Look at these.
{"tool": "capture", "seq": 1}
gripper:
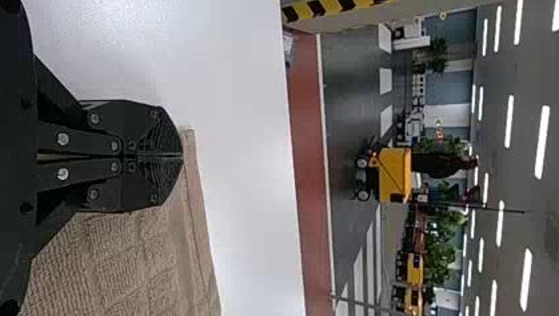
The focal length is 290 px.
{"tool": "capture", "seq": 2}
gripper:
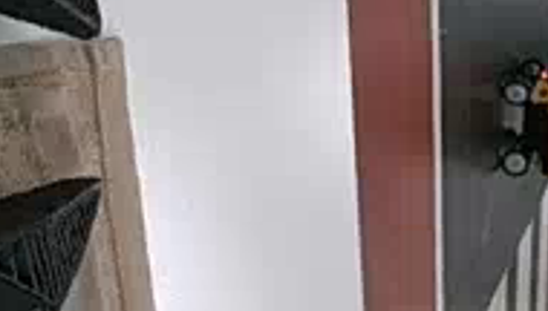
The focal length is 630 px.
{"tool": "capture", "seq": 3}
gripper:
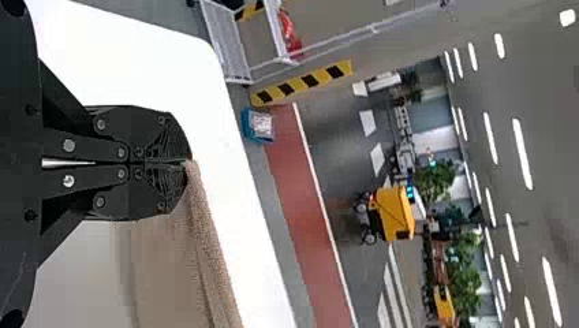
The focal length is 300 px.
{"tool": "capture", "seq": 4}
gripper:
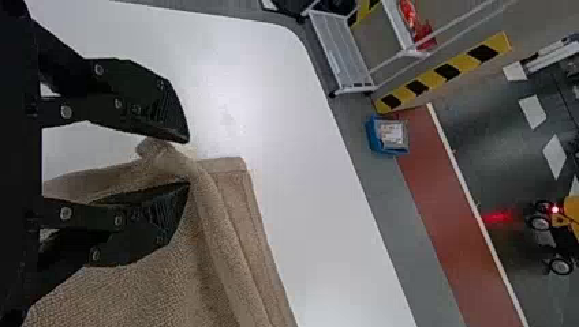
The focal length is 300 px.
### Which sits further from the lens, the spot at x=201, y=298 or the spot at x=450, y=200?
the spot at x=450, y=200

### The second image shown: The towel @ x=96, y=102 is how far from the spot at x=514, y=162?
4.29 metres

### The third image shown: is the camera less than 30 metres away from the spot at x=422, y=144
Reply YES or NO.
YES

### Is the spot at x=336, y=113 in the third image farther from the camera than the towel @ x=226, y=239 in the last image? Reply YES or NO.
YES

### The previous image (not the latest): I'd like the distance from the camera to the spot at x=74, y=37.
0.33 metres

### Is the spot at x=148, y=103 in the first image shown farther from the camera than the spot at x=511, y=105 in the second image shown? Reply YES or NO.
NO

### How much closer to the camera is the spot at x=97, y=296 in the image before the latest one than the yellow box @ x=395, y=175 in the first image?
3.74 metres

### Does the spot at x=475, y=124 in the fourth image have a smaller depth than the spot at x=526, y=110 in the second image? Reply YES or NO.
YES

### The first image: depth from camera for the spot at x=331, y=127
3.25 metres

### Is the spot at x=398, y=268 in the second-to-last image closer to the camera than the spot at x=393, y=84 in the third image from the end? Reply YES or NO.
NO

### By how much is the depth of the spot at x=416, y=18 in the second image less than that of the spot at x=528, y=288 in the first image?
2.61 metres

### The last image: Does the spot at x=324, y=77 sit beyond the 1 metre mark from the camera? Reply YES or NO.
YES

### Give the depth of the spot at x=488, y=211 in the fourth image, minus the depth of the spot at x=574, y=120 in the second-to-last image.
-0.63 metres

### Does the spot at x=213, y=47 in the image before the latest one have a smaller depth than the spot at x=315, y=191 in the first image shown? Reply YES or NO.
YES

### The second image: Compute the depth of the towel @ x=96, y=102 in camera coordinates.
0.22 metres

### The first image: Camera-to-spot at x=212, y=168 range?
0.26 metres

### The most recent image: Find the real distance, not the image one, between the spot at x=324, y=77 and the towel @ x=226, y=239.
1.67 metres

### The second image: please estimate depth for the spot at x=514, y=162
4.16 metres

